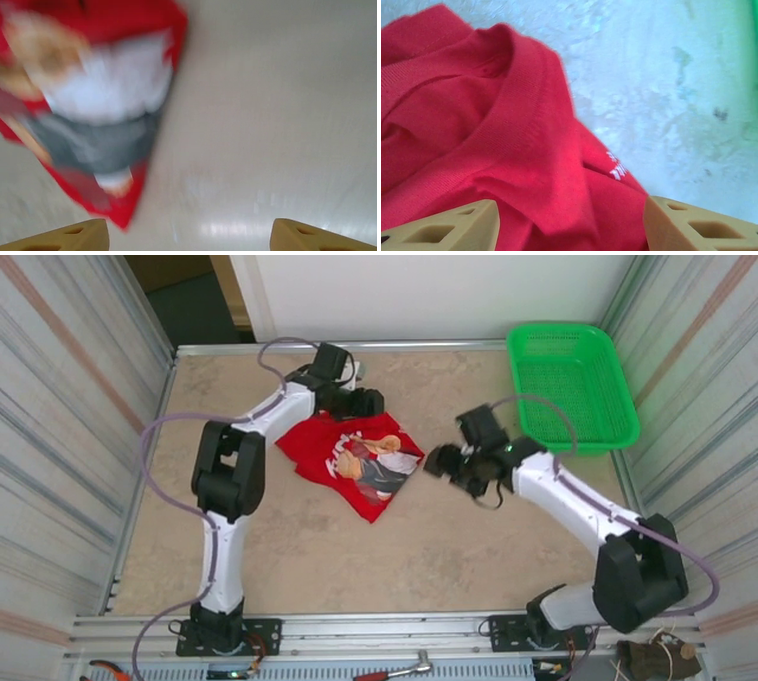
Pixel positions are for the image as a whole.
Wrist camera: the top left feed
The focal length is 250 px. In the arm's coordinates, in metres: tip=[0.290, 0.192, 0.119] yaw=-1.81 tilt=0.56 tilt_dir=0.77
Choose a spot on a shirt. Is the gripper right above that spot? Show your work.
Shirt: pixel (94, 85)
Where the gripper would land: (258, 162)
Error right in the image ≈ -0.110 m
Error up in the image ≈ 0.058 m
Image right, in the arm's axes = (cos(yaw), sin(yaw)) = (cos(-1.81), sin(-1.81)) = (-0.237, -0.972)
Image up, in the arm's axes = (-sin(yaw), cos(yaw)) = (0.972, -0.237)
Move = error right * image right + error up * image up = -0.110 * (-0.237, -0.972) + 0.058 * (0.972, -0.237) = (0.082, 0.093) m
Target = tip + move = (0.290, 0.192) + (0.082, 0.093) = (0.372, 0.285) m
Length of the move = sqrt(0.082^2 + 0.093^2) = 0.124 m
Lined up (within 0.02 m)? 0.124 >= 0.02, so no
